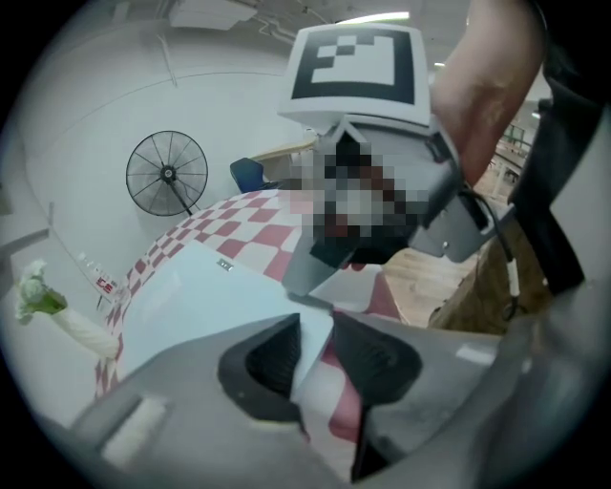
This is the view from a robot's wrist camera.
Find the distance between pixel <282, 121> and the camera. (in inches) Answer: 85.5
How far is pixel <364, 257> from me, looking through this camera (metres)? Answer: 0.140
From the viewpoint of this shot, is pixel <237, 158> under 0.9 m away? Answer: no
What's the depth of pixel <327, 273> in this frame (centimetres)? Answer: 11.2
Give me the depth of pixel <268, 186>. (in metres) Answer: 1.565
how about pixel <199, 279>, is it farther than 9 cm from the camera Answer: yes
